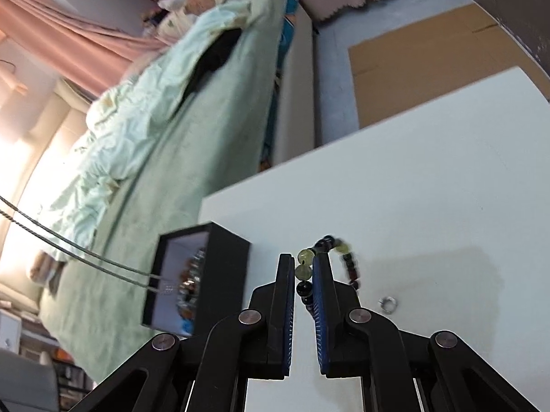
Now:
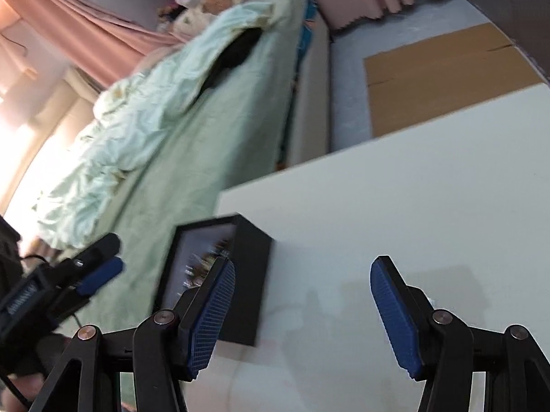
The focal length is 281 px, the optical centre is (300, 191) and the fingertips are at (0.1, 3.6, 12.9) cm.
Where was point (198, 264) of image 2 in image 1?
[184, 271]
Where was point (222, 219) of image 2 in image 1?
[199, 227]
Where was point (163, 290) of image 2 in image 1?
[153, 297]
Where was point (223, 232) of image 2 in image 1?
[199, 240]
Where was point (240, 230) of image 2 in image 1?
[213, 237]
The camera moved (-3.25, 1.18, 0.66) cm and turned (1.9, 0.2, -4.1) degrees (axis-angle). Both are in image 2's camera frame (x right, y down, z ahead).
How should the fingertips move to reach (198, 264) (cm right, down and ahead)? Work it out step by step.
Same point in image 1: (184, 271)
Lens distortion: too large to triangulate
Depth ≈ 29.4 cm
Right of the camera ≈ -11.5 cm
Down from the camera ≈ 8.3 cm
From the fingertips = (right, down, depth) - fingertips = (-11.5, 8.3, 29.4) - (0.1, 3.6, 12.9) = (-11.6, 4.7, 16.5) cm
Between the fingers? no
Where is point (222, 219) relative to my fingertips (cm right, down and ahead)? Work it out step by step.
Same point in image 1: (199, 227)
Lens distortion: too large to triangulate
Depth ≈ 26.5 cm
Right of the camera ≈ -7.6 cm
Down from the camera ≈ 2.8 cm
From the fingertips = (right, down, depth) - fingertips = (-7.6, 2.8, 26.5) - (0.1, 3.6, 12.9) = (-7.7, -0.8, 13.6) cm
Between the fingers? no
